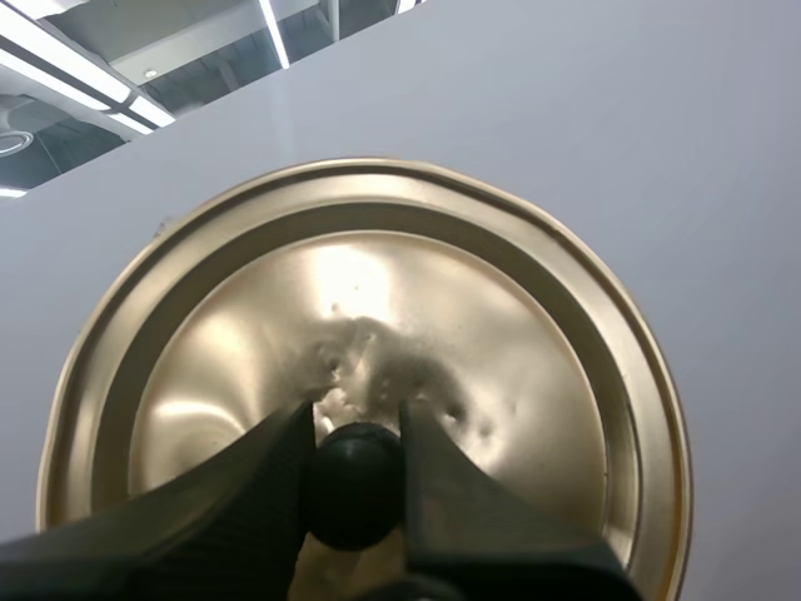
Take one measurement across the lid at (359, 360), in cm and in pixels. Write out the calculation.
Actual size ~ 15.9 cm
Opposite edges: (85, 328), (676, 397)
Size in the image = sqrt((676 - 85)**2 + (397 - 328)**2) = 595 px
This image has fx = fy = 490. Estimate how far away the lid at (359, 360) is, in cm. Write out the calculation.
Distance from the camera = focal length * actual size / size in the image = 490 * 15.9 / 595 = 13.1 cm
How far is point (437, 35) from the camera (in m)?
0.36
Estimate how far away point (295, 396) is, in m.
0.14
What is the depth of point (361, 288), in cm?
14.2
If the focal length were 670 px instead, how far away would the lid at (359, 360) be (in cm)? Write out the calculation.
Distance from the camera = focal length * actual size / size in the image = 670 * 15.9 / 595 = 17.9 cm
